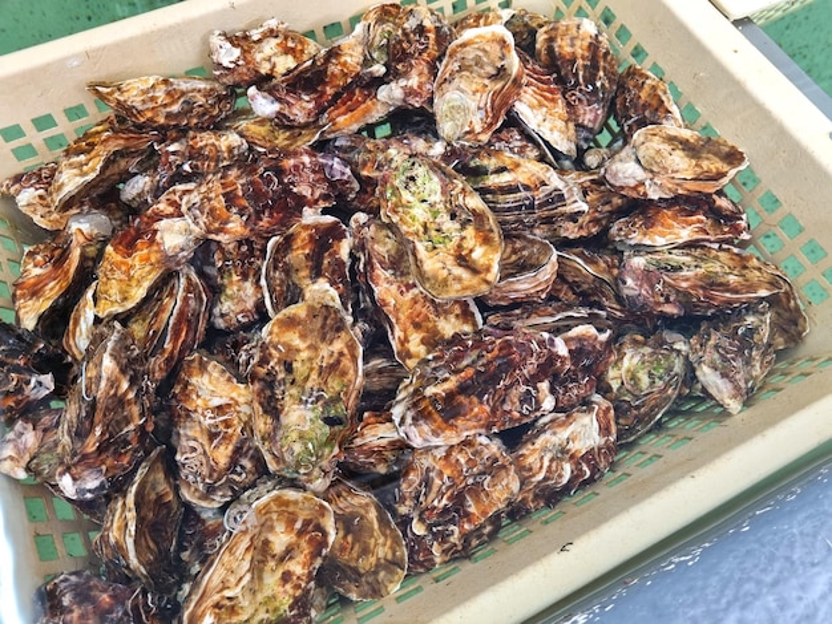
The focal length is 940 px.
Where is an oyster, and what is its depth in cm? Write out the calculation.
Location: (305, 387)
Edges: (297, 477), (318, 283)
Span in pixels = √((318 − 297)² + (477 − 283)²) = 195 px
Physical span ≈ 10.5 cm
Depth = focal length × physical span / span in pixels = 940 × 10.5 / 195 = 50.6 cm
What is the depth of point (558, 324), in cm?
54.7
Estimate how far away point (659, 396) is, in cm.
55.2
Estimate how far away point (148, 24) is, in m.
0.561
